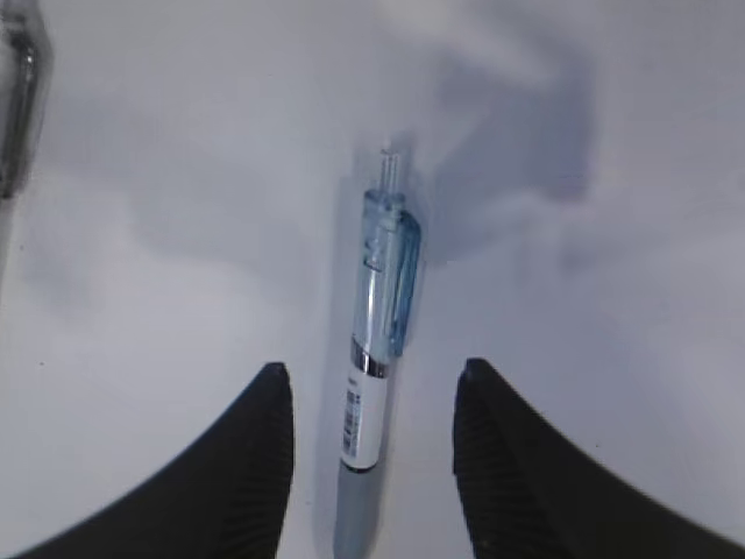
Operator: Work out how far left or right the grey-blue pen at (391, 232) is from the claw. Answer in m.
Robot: The horizontal offset in the image from the tool tip to the grey-blue pen at (391, 232) is 0.007m to the right.
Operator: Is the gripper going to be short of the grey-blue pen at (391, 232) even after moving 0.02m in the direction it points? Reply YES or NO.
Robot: YES
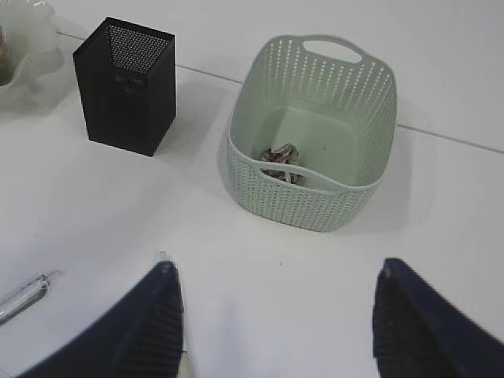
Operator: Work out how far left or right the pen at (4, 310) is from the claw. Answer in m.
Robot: The horizontal offset in the image from the tool tip to the pen at (4, 310) is 0.207m to the left.
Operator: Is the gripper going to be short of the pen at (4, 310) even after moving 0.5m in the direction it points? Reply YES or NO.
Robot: NO
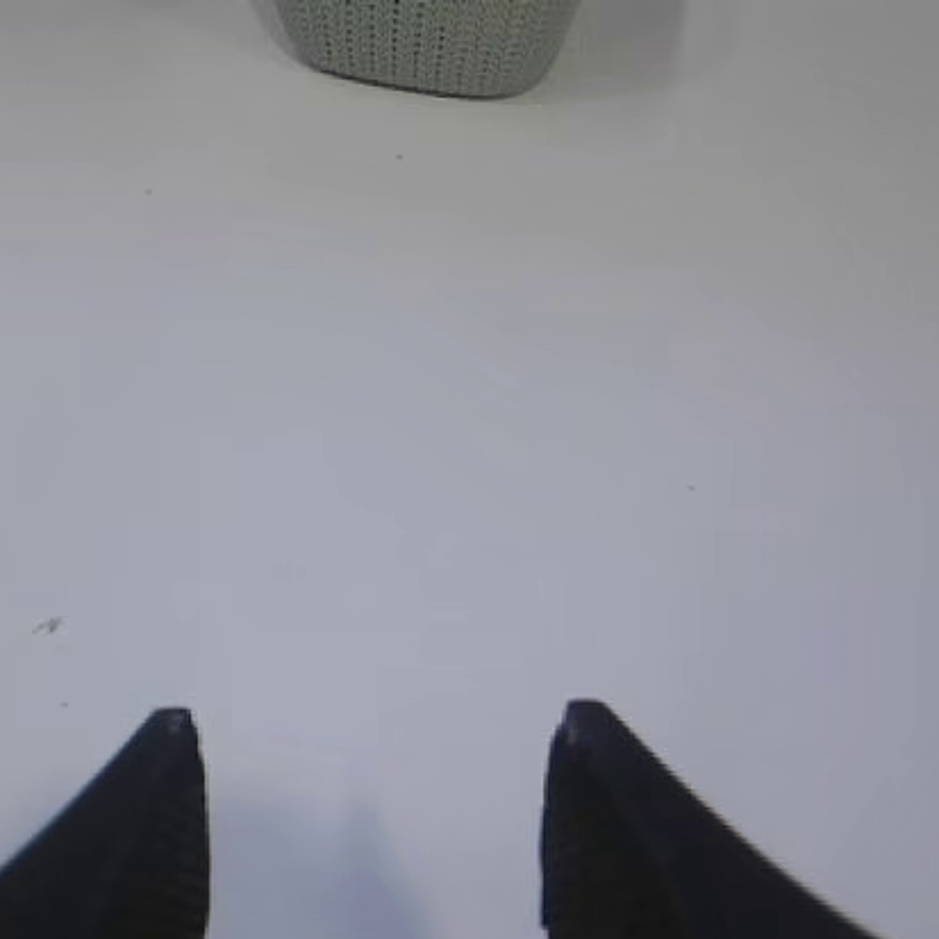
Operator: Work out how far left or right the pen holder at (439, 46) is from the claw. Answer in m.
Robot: The horizontal offset in the image from the tool tip to the pen holder at (439, 46) is 0.038m to the right.
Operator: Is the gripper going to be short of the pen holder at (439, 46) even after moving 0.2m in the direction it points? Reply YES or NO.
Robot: YES
